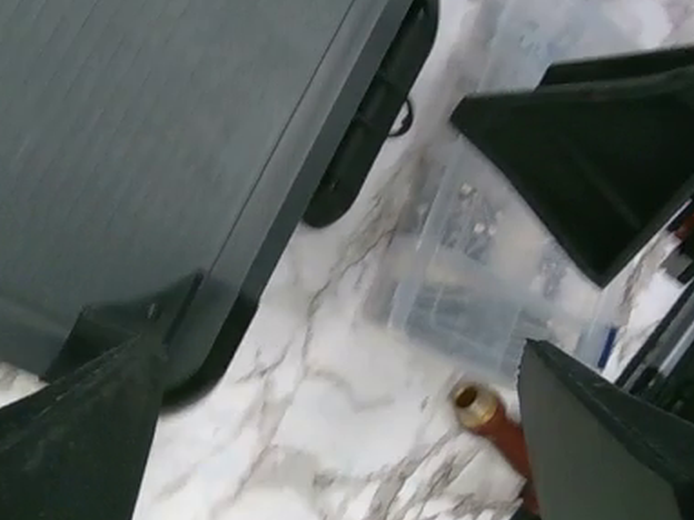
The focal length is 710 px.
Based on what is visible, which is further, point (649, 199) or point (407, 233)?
point (407, 233)

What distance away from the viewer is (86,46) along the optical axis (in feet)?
0.64

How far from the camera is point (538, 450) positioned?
0.426 feet

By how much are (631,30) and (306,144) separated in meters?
0.30

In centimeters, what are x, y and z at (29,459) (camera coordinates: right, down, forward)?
(-4.1, 2.6, 9.2)

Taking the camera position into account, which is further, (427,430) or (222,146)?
(427,430)

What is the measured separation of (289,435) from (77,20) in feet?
0.73

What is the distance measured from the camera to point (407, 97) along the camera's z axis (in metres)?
0.34

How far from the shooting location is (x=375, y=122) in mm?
332

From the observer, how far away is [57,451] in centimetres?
10.0

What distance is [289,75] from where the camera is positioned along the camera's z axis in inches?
8.92

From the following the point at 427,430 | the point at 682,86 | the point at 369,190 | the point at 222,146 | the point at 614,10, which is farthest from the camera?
the point at 614,10

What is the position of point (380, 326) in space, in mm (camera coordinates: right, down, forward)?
(18, 35, 371)

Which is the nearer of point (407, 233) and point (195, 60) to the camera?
point (195, 60)

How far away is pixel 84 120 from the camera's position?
19.7 cm

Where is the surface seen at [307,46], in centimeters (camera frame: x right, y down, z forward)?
(-1.2, -6.8, 22.8)

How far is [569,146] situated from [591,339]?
20.7 cm

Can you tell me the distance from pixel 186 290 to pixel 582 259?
126mm

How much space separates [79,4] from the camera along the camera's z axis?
19.4cm

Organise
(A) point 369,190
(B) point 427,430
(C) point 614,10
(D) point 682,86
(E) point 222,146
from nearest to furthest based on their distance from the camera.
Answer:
(D) point 682,86, (E) point 222,146, (A) point 369,190, (B) point 427,430, (C) point 614,10

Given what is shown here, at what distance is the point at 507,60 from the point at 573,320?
0.15 metres

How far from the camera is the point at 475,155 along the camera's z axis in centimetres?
38.5
